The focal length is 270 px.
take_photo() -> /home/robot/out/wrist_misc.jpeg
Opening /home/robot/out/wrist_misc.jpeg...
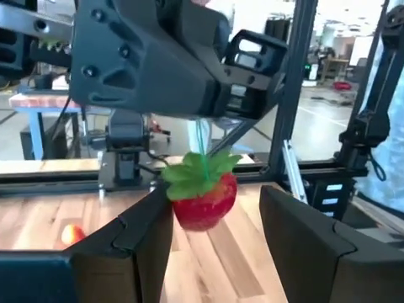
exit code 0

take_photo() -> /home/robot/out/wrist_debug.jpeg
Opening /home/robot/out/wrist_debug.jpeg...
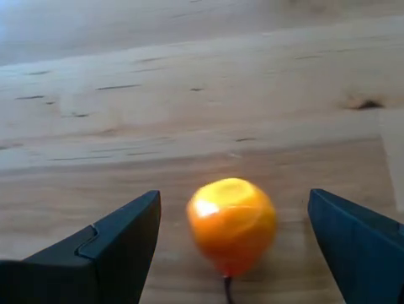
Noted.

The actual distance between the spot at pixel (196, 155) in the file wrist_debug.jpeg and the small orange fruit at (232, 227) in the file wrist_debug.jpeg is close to 4.4 centimeters.
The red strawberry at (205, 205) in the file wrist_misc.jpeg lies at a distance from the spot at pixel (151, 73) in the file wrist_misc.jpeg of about 6.2 centimeters.
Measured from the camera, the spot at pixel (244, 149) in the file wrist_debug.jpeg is 12.3 centimeters away.
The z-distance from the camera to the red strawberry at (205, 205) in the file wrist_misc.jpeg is 9.9 centimeters.
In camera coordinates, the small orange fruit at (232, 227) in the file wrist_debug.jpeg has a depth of 9.1 centimeters.
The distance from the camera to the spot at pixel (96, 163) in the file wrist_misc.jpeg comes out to 71.3 centimeters.
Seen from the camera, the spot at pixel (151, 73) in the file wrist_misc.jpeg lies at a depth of 12.0 centimeters.
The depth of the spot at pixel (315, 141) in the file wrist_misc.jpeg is 347.6 centimeters.
